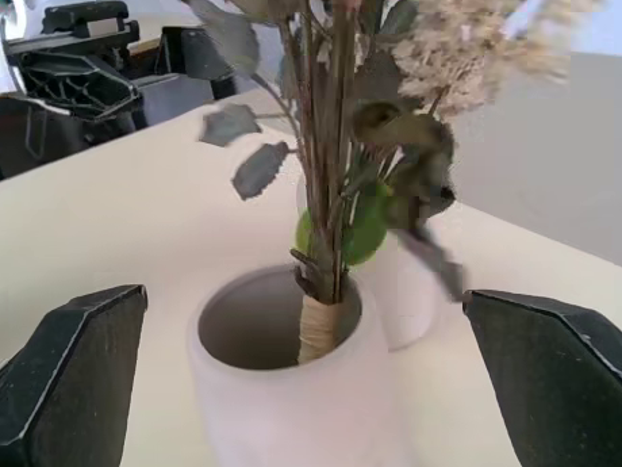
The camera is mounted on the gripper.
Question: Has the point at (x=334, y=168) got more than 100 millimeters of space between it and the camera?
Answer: yes

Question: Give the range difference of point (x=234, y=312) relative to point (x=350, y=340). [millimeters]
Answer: 33

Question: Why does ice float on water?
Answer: Ice is less dense than liquid water.

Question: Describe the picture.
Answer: A bundle of stems with leaves and pale blooms stands in a white pot on a pale table, with dark gripper fingers on either side and a blurry black object in the background.

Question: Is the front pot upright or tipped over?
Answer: Upright

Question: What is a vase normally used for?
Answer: Holding and displaying flowers

